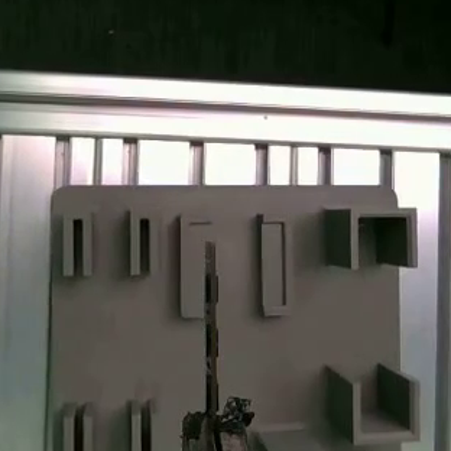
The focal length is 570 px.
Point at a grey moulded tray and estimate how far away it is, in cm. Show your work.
Pixel: (311, 258)
Endpoints: (51, 336), (399, 336)
Span in pixels = 399 - 51 = 348 px
Physical span ~ 20.6 cm
Depth = focal length * physical span / span in pixels = 570 * 20.6 / 348 = 33.7 cm
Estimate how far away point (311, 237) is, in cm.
33.9
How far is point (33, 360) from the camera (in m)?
0.33
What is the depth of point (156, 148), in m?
0.34
